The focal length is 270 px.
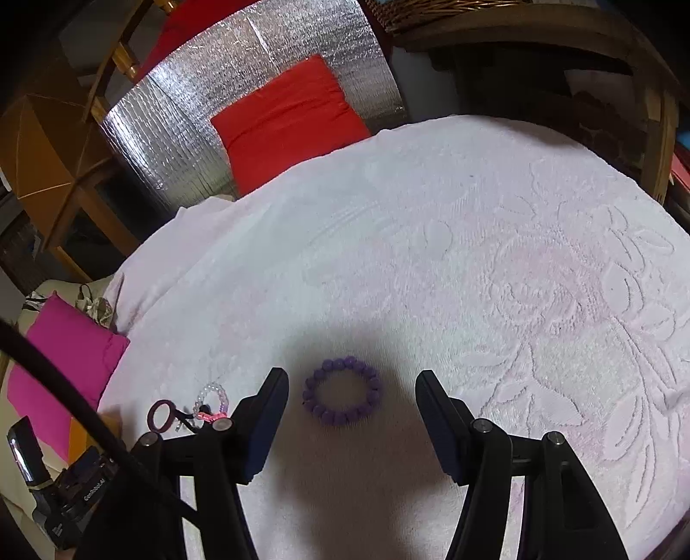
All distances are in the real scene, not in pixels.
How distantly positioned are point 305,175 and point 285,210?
130 mm

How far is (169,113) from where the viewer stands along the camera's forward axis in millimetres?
573

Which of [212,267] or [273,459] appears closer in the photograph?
[273,459]

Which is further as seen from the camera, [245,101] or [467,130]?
[245,101]

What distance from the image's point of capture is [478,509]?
4.2cm

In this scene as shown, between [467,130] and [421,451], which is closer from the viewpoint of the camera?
[421,451]

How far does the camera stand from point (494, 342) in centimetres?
16.4

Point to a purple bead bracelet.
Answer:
(342, 390)

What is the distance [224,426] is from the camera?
7.2cm

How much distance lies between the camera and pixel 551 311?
15.7 centimetres

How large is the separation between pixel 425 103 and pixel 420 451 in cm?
103.4

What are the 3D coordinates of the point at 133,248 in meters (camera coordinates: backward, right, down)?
(-0.726, -0.802, -0.207)

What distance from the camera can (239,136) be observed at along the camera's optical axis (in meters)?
0.639

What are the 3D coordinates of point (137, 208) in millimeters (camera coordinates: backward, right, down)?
(-735, -825, -373)

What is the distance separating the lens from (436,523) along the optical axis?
4.27 inches

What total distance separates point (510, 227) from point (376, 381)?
0.193m

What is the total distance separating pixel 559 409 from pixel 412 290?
149mm

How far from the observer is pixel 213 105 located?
61.0cm
